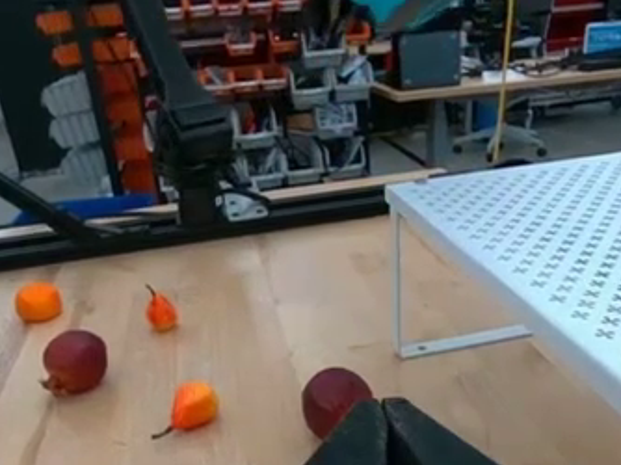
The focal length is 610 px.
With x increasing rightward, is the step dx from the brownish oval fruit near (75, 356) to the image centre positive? yes
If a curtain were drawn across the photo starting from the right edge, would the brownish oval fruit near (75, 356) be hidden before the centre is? no
